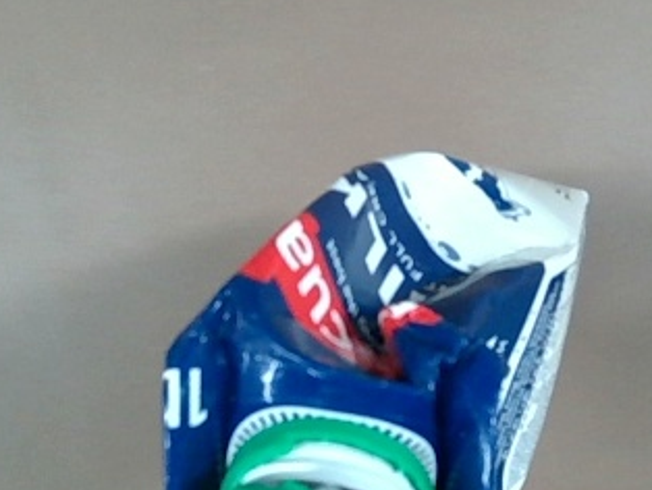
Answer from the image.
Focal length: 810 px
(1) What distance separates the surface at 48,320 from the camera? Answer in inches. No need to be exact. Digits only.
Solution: 16
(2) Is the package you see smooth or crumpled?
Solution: Crumpled and creased
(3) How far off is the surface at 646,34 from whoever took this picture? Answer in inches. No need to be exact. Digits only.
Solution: 15
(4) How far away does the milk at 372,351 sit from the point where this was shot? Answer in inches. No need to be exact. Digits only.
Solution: 5
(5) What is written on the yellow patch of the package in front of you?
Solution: The package has no yellow patch; the patch with large white letters on it is red.
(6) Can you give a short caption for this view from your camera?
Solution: A crumpled blue, white and red milk package against a plain brownish surface.
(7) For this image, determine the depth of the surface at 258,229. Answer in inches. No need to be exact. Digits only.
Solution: 16
